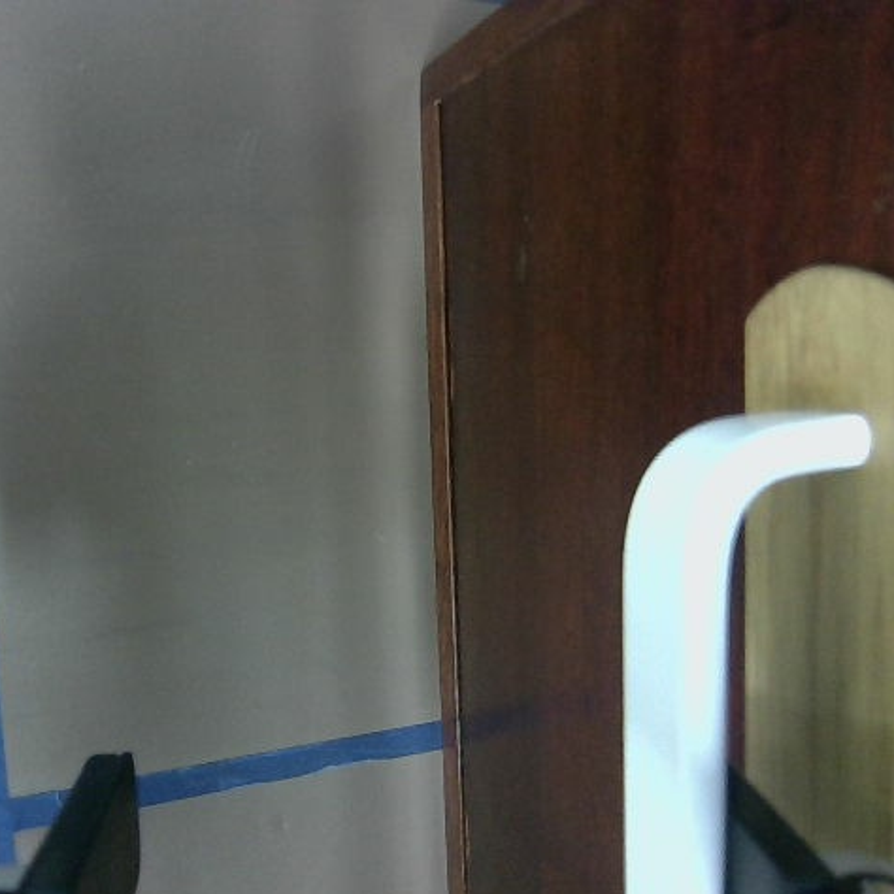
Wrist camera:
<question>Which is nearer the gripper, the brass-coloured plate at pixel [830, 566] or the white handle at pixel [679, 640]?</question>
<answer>white handle</answer>
